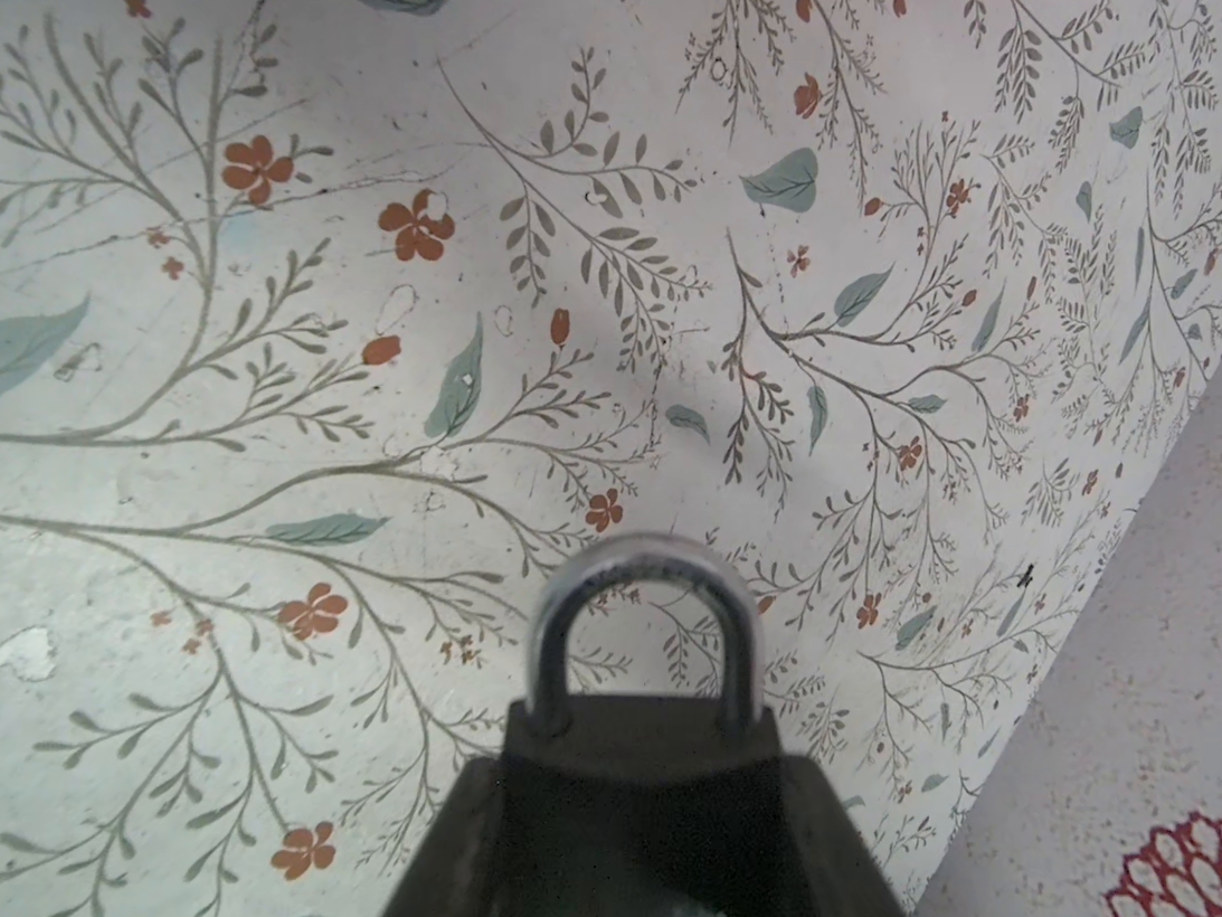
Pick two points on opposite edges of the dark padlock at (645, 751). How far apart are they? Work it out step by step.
True size ≈ 3.1 cm
Edge pixels: (503, 749), (779, 753)
Size in pixels = sqrt((779 - 503)^2 + (753 - 749)^2) = 276 px
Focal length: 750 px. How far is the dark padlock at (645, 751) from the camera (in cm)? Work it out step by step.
Distance from the camera = focal length * true size / size in pixels = 750 * 3.1 / 276 = 8.4 cm
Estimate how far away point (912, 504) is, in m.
0.351
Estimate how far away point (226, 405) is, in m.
0.166
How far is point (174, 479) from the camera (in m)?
0.165
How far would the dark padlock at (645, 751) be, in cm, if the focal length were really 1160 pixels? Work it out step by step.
Distance from the camera = focal length * true size / size in pixels = 1160 * 3.1 / 276 = 13.0 cm
